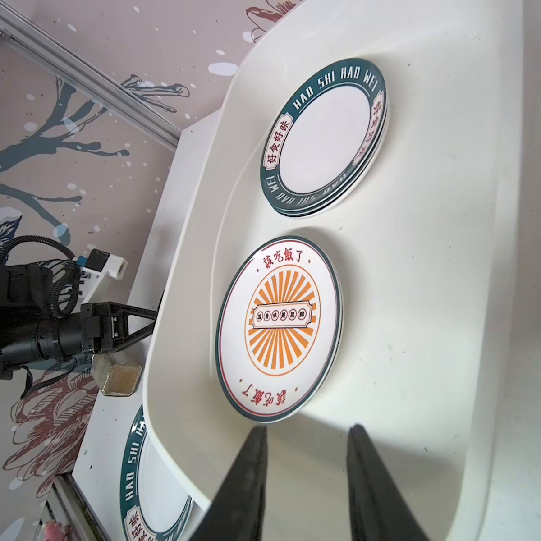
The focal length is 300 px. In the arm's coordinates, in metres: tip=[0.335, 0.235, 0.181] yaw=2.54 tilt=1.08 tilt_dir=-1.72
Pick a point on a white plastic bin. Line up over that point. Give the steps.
White plastic bin: at (437, 281)
Going straight down, the gripper lands at: (455, 434)
Offset right in the image ≈ 0.006 m, after correcting for the viewing angle (in raw pixels, the point is left of the landing spot)
Offset up in the image ≈ 0.104 m
Image right, in the arm's axes = (cos(yaw), sin(yaw)) = (cos(2.54), sin(2.54)) = (-0.824, 0.566)
Image up, in the arm's axes = (-sin(yaw), cos(yaw)) = (-0.566, -0.824)
Move = offset right × image right + offset up × image up = 0.006 × (-0.824, 0.566) + 0.104 × (-0.566, -0.824) = (-0.064, -0.082) m
Target = tip + move = (0.335, 0.235) + (-0.064, -0.082) = (0.271, 0.153) m
Length of the move = √((-0.064)² + (-0.082)²) = 0.104 m
Lined up to begin with (within 0.02 m)? 0.104 ≥ 0.02, so no
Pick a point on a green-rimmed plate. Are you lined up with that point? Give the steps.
Green-rimmed plate: at (142, 473)
Going straight down, the gripper lands at: (455, 434)
Offset right in the image ≈ -0.413 m
Offset up in the image ≈ -0.053 m
Image right, in the arm's axes = (cos(yaw), sin(yaw)) = (cos(2.54), sin(2.54)) = (-0.824, 0.566)
Image up, in the arm's axes = (-sin(yaw), cos(yaw)) = (-0.566, -0.824)
Move = offset right × image right + offset up × image up = -0.413 × (-0.824, 0.566) + (-0.053) × (-0.566, -0.824) = (0.370, -0.190) m
Target = tip + move = (0.335, 0.235) + (0.370, -0.190) = (0.705, 0.045) m
Length of the move = √(0.370² + (-0.190)²) = 0.416 m
Lined up (within 0.02 m)? 0.416 ≥ 0.02, so no
